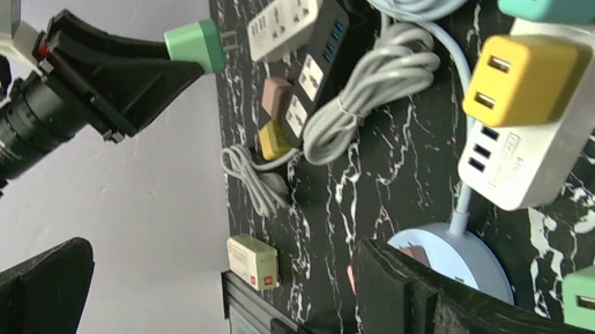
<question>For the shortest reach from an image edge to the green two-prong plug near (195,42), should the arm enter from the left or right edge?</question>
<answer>left</answer>
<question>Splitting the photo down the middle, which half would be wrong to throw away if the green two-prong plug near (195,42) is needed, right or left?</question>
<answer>left</answer>
